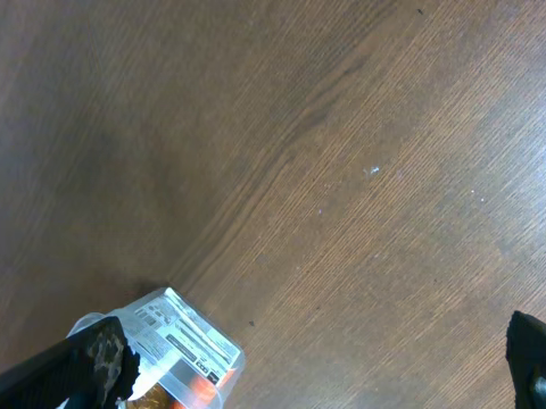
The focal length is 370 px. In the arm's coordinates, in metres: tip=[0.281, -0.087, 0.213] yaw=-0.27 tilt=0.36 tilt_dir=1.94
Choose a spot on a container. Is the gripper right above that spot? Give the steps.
Container: pixel (193, 358)
Where the gripper would land: (361, 207)
Gap right in the image ≈ -0.127 m
Gap up in the image ≈ -0.119 m
Image right, in the arm's axes = (cos(yaw), sin(yaw)) = (cos(-0.27), sin(-0.27)) = (0.964, -0.267)
Image up, in the arm's axes = (-sin(yaw), cos(yaw)) = (0.267, 0.964)
Move = gap right × image right + gap up × image up = -0.127 × (0.964, -0.267) + (-0.119) × (0.267, 0.964) = (-0.154, -0.081) m
Goal = tip + move = (0.281, -0.087) + (-0.154, -0.081) = (0.127, -0.168) m
Length of the move = √((-0.154)² + (-0.081)²) = 0.174 m
Lined up (within 0.02 m)? 0.174 ≥ 0.02, so no
